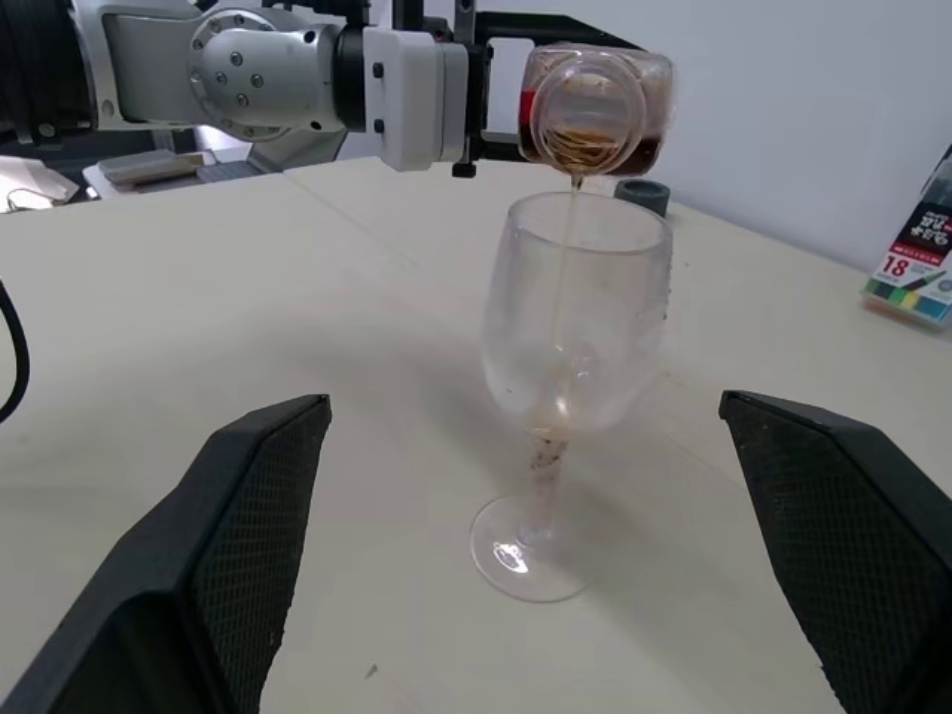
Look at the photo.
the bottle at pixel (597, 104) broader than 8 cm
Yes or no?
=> no
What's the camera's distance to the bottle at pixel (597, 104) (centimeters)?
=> 21.7 cm
